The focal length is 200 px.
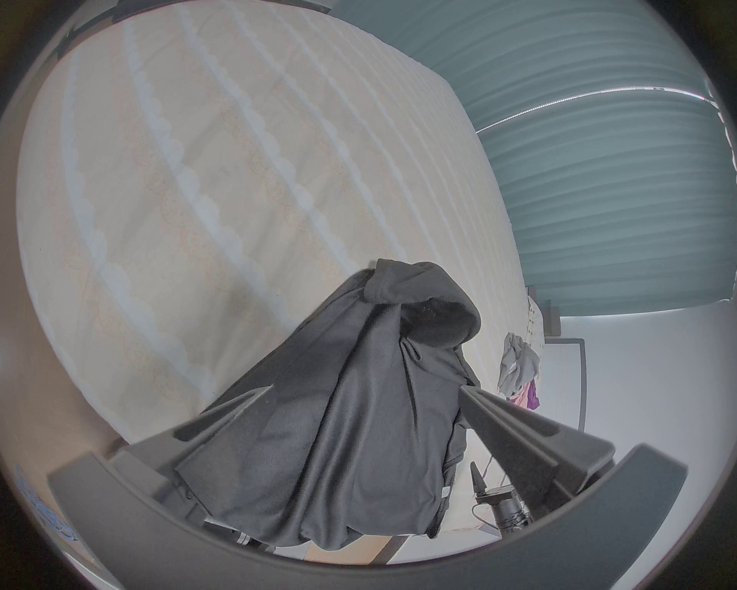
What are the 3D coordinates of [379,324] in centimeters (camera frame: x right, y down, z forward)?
(1.2, 2.9, 19.5)

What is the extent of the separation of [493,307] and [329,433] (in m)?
0.54

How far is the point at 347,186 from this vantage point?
0.19 metres

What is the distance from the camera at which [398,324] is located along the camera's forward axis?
8.45 inches

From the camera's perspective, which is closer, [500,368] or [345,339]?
[345,339]

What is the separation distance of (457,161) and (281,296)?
1.830 feet

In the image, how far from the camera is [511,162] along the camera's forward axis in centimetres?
100.0

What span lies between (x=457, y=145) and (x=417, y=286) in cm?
59.3

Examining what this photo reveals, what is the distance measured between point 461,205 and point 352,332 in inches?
15.80

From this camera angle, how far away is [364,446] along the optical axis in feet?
0.58

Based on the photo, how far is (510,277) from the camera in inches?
29.57

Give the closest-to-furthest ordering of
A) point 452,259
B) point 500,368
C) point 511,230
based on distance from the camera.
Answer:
point 452,259, point 500,368, point 511,230

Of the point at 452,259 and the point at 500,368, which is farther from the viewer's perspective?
the point at 500,368

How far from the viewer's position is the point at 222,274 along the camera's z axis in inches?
4.56

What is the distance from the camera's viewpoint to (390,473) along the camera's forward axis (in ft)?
0.66

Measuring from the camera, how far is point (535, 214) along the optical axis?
110.8 centimetres

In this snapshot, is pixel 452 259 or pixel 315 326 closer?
pixel 315 326

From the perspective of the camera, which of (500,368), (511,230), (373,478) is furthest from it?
(511,230)

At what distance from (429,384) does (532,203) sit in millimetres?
1560

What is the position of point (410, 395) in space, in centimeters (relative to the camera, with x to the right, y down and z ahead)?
(5.3, 12.3, 22.7)

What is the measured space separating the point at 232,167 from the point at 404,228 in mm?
201

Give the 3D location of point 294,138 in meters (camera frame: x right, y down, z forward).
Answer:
(-0.069, -0.148, 0.152)

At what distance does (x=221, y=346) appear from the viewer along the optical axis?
112 millimetres
